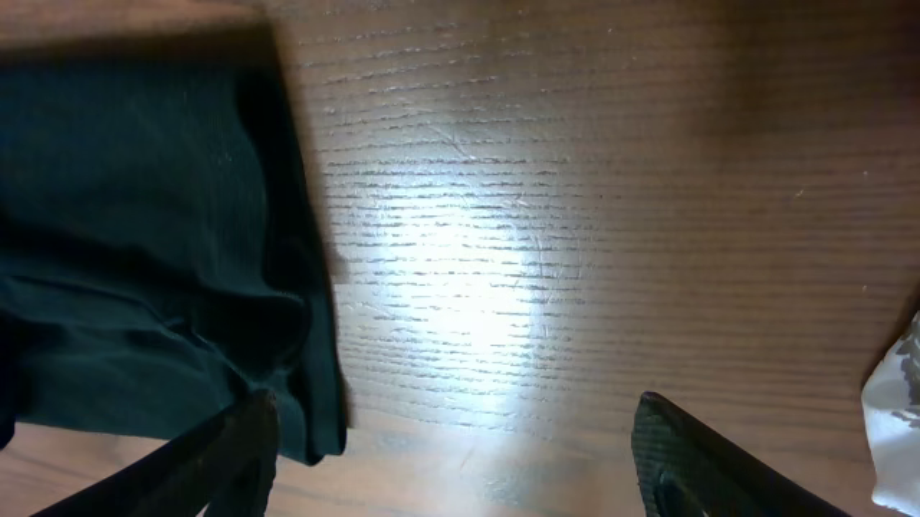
Relative to where the hand is now, is the dark fabric at [167, 300] left or right? Reply in plain English. Answer: Confirmed: left.
Relative to where the hand is now, is the cloth at [893, 387] left or right? Reply in plain English. Answer: Confirmed: right.
